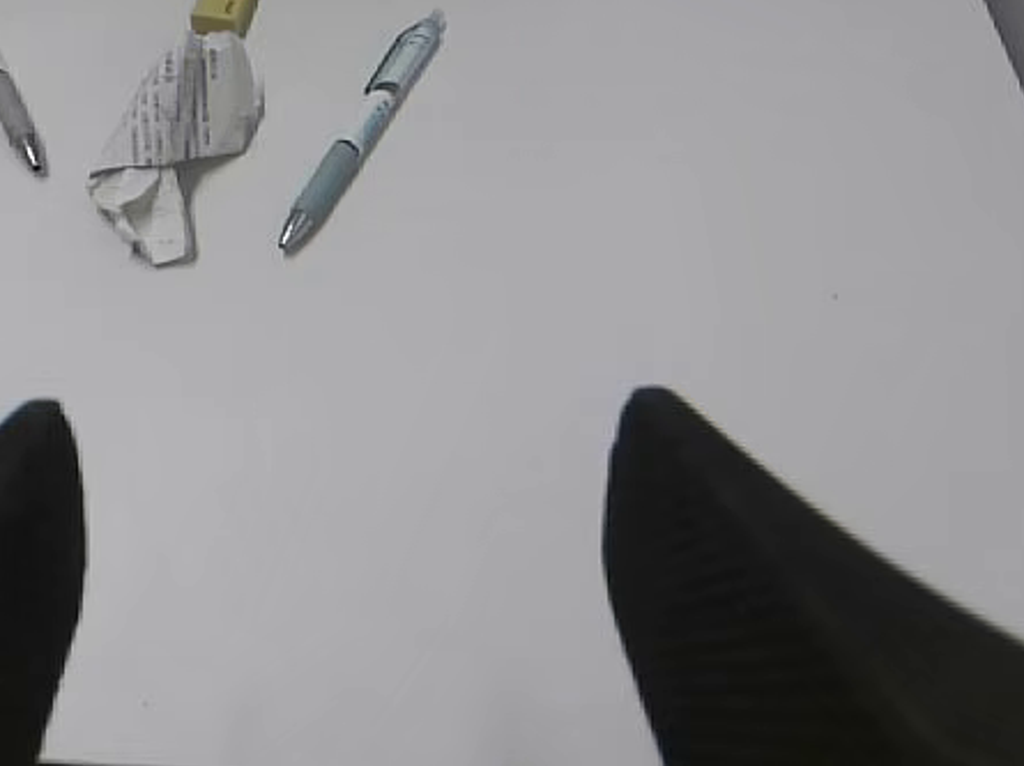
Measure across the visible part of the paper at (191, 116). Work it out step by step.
True size ≈ 9.4 cm
Edge pixels: (126, 243), (235, 34)
Size in the image = √((235 - 126)² + (243 - 34)²) = 236 px
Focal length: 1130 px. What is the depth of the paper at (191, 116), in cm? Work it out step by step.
Distance = focal length × true size / size in the image = 1130 × 9.4 / 236 = 45.0 cm
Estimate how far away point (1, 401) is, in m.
0.377
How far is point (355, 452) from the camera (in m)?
0.367
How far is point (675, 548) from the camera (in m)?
0.101
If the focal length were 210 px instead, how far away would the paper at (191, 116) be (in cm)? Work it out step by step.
Distance = focal length × true size / size in the image = 210 × 9.4 / 236 = 8.4 cm
